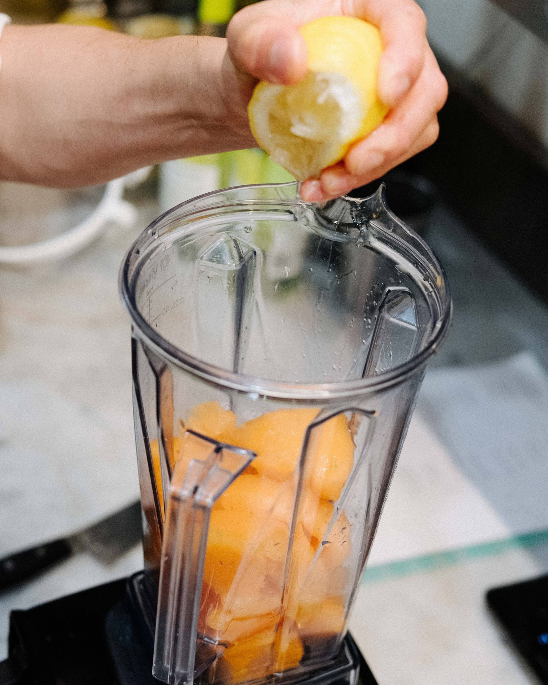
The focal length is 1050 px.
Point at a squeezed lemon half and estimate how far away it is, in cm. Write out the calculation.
Pixel: (322, 98)
Edges: (281, 164), (368, 23)
Size in the image = √((368 - 281)² + (164 - 23)²) = 166 px
True size ≈ 7.2 cm
Depth = focal length × true size / size in the image = 1050 × 7.2 / 166 = 45.5 cm
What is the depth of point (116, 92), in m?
0.64
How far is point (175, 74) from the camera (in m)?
0.60
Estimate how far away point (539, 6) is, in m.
0.60
